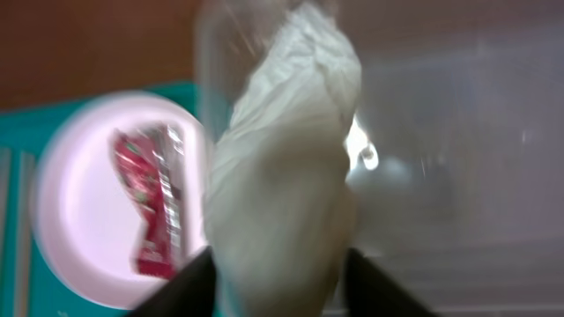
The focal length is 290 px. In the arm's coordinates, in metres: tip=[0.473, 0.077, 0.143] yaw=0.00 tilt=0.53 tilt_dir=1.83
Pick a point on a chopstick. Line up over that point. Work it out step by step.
Chopstick: at (26, 158)
Going straight down, the gripper lands at: (278, 262)
Error right in the image ≈ -0.289 m
Error up in the image ≈ 0.048 m
Image right, in the arm's axes = (cos(yaw), sin(yaw)) = (cos(0.00), sin(0.00)) = (1.000, 0.000)
Image up, in the arm's axes = (-sin(yaw), cos(yaw)) = (0.000, 1.000)
Move = error right × image right + error up × image up = -0.289 × (1.000, 0.000) + 0.048 × (0.000, 1.000) = (-0.289, 0.048) m
New position = tip + move = (0.473, 0.077) + (-0.289, 0.048) = (0.184, 0.125) m
Distance to move = √((-0.289)² + 0.048²) = 0.293 m
Already lined up (within 0.02 m)? 0.293 ≥ 0.02, so no
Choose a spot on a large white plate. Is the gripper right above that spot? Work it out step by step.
Large white plate: at (86, 219)
Going straight down, the gripper lands at: (278, 262)
Error right in the image ≈ -0.207 m
Error up in the image ≈ -0.012 m (measured in the arm's xy plane; from this camera angle, the point appears above the landing spot)
Image right, in the arm's axes = (cos(yaw), sin(yaw)) = (cos(0.00), sin(0.00)) = (1.000, 0.000)
Image up, in the arm's axes = (-sin(yaw), cos(yaw)) = (0.000, 1.000)
Move = error right × image right + error up × image up = -0.207 × (1.000, 0.000) + (-0.012) × (0.000, 1.000) = (-0.207, -0.012) m
New position = tip + move = (0.473, 0.077) + (-0.207, -0.012) = (0.266, 0.065) m
Distance to move = √((-0.207)² + (-0.012)²) = 0.207 m
Lined up (within 0.02 m)? 0.207 ≥ 0.02, so no
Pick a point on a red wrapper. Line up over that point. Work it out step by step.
Red wrapper: at (147, 150)
Going straight down, the gripper lands at: (278, 262)
Error right in the image ≈ -0.141 m
Error up in the image ≈ 0.054 m
Image right, in the arm's axes = (cos(yaw), sin(yaw)) = (cos(0.00), sin(0.00)) = (1.000, 0.000)
Image up, in the arm's axes = (-sin(yaw), cos(yaw)) = (0.000, 1.000)
Move = error right × image right + error up × image up = -0.141 × (1.000, 0.000) + 0.054 × (0.000, 1.000) = (-0.141, 0.054) m
New position = tip + move = (0.473, 0.077) + (-0.141, 0.054) = (0.332, 0.131) m
Distance to move = √((-0.141)² + 0.054²) = 0.151 m
Already lined up (within 0.02 m)? 0.151 ≥ 0.02, so no
